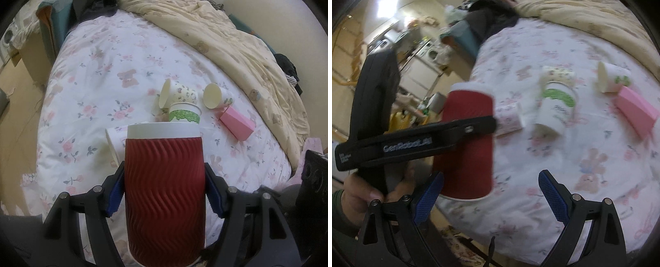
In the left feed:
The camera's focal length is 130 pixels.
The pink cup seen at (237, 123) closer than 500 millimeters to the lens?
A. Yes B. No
A.
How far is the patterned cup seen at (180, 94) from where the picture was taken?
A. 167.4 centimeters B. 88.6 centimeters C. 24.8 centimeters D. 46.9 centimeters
C.
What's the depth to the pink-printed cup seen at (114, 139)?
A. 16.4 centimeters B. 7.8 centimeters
A.
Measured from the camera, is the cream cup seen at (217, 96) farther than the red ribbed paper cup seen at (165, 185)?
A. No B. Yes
B.
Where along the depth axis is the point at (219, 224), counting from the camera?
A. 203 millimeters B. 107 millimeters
A.
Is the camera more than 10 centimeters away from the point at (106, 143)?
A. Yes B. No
A.
